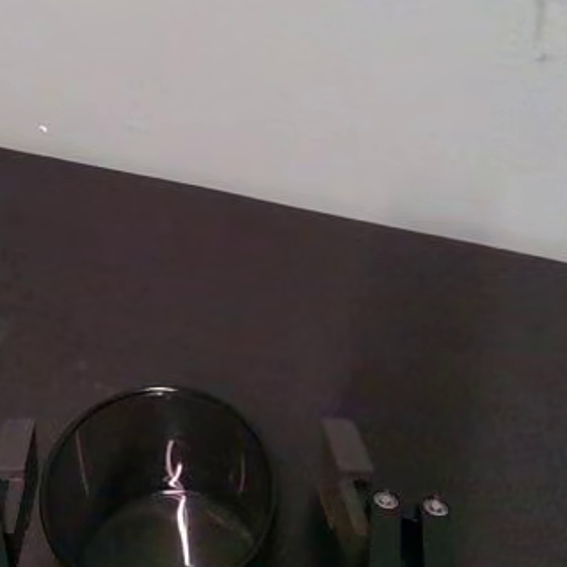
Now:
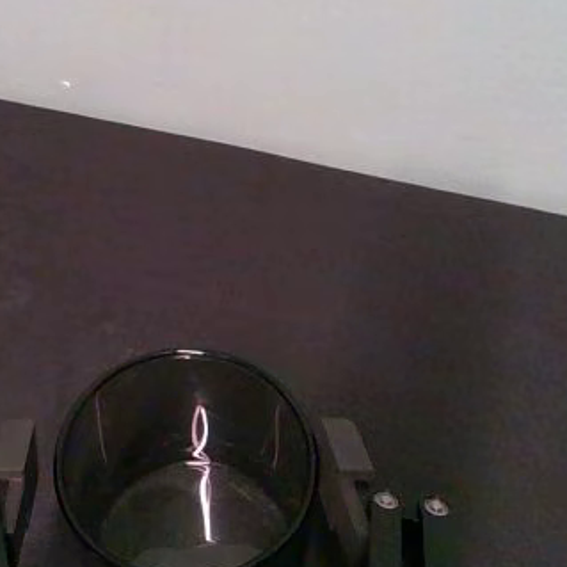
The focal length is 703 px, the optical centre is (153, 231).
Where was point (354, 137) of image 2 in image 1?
[313, 178]
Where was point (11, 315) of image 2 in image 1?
out of view
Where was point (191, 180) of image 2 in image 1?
[160, 220]
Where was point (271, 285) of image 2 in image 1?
[233, 320]
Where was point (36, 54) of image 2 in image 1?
[14, 101]
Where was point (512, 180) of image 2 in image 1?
[460, 217]
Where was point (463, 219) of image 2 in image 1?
[413, 255]
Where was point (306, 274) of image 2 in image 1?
[267, 310]
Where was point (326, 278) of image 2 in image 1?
[285, 313]
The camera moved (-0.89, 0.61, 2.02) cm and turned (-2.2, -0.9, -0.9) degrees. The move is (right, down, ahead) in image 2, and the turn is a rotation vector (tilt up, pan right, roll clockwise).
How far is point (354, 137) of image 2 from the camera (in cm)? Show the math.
Match in image 1: (313, 178)
Lens distortion: small
Without the rotation = (313, 178) rotated by (2.2, 0.9, 0.9) degrees = (326, 153)
Shift in x = 326 - 354 = -28 px
Pixels from centre = 326 - 153 = 173 px
Depth = (focal length * move right - pixels from centre * move ahead) / shift = (703 * (-0.89) - 173 * 2.02) / (-28) = (-625.67 - 349.46) / (-28) = -975.13 / (-28) = 34.8 cm
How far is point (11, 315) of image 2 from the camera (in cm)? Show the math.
Match in image 1: out of view, so can't triangulate
Depth by eye: about 29.4 cm
